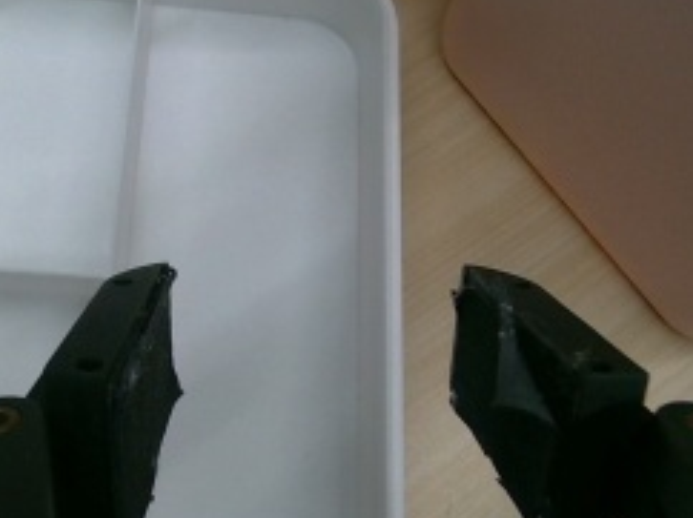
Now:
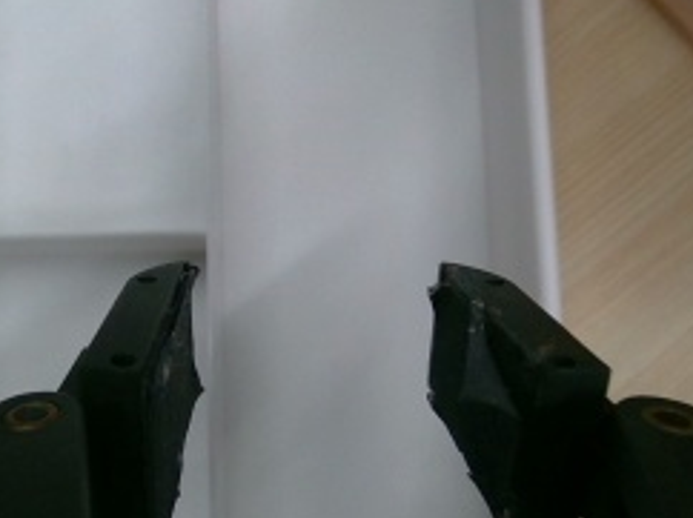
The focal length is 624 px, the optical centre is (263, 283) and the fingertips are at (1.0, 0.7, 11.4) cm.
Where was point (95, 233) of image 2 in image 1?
[13, 270]
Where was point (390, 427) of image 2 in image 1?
[276, 464]
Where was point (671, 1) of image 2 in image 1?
[511, 132]
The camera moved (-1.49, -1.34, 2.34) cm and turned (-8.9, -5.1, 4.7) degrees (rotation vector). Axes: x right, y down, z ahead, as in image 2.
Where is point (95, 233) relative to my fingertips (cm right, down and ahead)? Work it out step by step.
In image 1: (13, 270)
Lens distortion: small
Without the rotation = (13, 270) rotated by (8.9, 5.1, -4.7) degrees = (69, 192)
Disparity in y = 192 - 233 = -41 px
Pixels from centre = 192 - 283 = -91 px
Depth = (focal length · move down - pixels from centre · move ahead) / disparity = (624 · (-1.34) - (-91) · 2.34) / (-41) = (-836.16 - (-212.94)) / (-41) = -623.22 / (-41) = 15.2 cm
Right of the camera = (x - centre x) · depth / focal length = (95 - 263) · 15.2 / 624 = -4.1 cm
Down from the camera = (y - centre y) · depth / focal length = (233 - 283) · 15.2 / 624 = -1.2 cm
Offset = (right, down, depth) - fingertips = (-4.1, -1.2, 15.2) - (1.0, 0.7, 11.4) = (-5.1, -1.9, 3.8) cm
Would closing now pinch that exact spot? no
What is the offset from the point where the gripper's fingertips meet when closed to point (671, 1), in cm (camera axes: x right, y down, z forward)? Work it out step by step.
In image 1: (511, 132)
Lens distortion: small
Without the rotation = (511, 132) rotated by (8.9, 5.1, -4.7) degrees = (575, -9)
Disparity in x = 575 - 671 = -96 px
Pixels from centre = 575 - 263 = 312 px
Depth = (focal length · move right - pixels from centre · move ahead) / disparity = (624 · (-1.49) - 312 · 2.34) / (-96) = (-929.76 - 730.08) / (-96) = -1659.84 / (-96) = 17.3 cm
Right of the camera = (x - centre x) · depth / focal length = (671 - 263) · 17.3 / 624 = 11.3 cm
Down from the camera = (y - centre y) · depth / focal length = (1 - 283) · 17.3 / 624 = -7.8 cm
Offset = (right, down, depth) - fingertips = (11.3, -7.8, 17.3) - (1.0, 0.7, 11.4) = (10.3, -8.5, 5.9) cm
Would closing now pinch that exact spot? no
